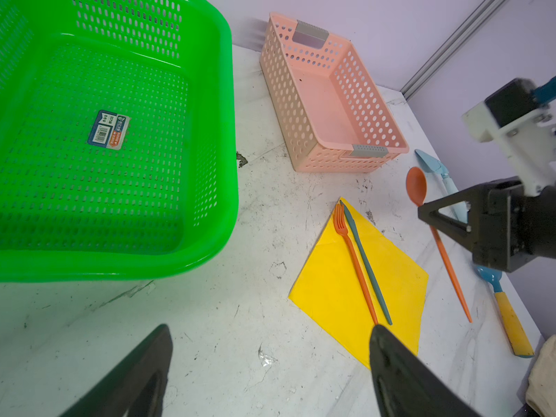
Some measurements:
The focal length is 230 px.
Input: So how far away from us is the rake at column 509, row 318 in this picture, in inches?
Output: Estimated at 17.4 inches.
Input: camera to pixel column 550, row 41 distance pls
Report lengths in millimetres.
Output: Close to 506 millimetres.
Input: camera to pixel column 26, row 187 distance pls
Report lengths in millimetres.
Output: 231 millimetres from the camera.
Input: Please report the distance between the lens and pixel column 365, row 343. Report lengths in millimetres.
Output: 316 millimetres from the camera.
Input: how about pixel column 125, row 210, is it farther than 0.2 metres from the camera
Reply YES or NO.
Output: YES
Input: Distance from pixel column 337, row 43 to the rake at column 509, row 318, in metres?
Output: Around 0.608 metres.
